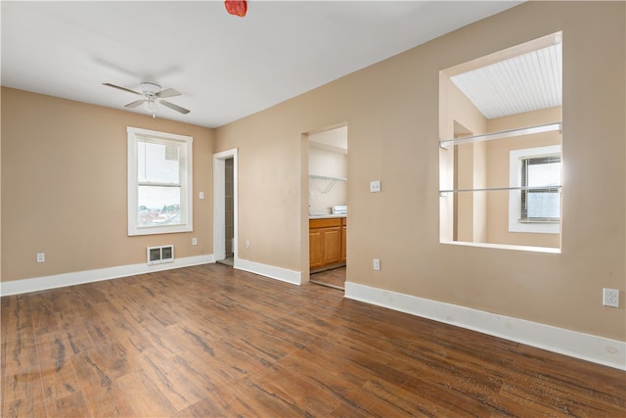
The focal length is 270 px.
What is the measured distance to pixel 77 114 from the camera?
411cm

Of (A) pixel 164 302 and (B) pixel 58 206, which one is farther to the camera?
(B) pixel 58 206

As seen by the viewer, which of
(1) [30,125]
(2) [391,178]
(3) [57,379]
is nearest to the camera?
(3) [57,379]

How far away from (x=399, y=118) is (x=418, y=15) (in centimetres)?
92

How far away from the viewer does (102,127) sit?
4.33 m

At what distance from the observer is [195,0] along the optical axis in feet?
6.92

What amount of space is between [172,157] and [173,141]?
289 millimetres

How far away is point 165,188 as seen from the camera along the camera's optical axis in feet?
16.4

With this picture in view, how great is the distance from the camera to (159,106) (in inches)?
168

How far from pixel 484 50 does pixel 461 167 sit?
6.54 feet

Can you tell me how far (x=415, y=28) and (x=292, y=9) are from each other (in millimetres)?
1139

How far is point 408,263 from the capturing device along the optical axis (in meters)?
2.89

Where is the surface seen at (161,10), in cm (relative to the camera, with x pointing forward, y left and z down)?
(222, 122, -161)

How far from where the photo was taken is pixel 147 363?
2.00 meters

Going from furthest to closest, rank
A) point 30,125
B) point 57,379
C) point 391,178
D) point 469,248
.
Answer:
point 30,125 → point 391,178 → point 469,248 → point 57,379

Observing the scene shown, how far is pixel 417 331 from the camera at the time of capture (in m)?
2.46

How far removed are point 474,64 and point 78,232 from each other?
5.55m

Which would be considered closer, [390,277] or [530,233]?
[390,277]

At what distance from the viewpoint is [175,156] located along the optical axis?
5.14 m

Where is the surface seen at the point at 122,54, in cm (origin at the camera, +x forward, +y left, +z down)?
(284, 197, -160)

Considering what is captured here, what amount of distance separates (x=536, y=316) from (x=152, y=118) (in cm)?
584

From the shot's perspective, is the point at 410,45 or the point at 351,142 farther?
the point at 351,142

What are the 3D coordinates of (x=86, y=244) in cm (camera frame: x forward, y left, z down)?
(420, 346, 54)
